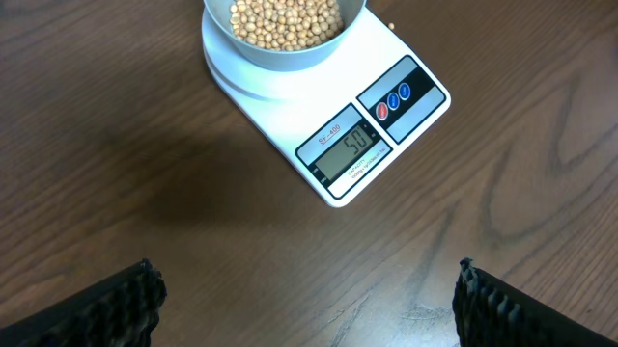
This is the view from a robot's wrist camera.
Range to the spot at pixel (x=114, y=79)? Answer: 29.1 centimeters.
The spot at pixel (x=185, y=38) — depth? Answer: 30.3 centimeters.
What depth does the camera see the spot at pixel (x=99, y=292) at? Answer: 7.2 centimeters.
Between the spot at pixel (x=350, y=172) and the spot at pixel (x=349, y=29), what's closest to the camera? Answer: The spot at pixel (x=349, y=29).
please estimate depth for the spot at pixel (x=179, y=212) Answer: 26.7 centimeters.
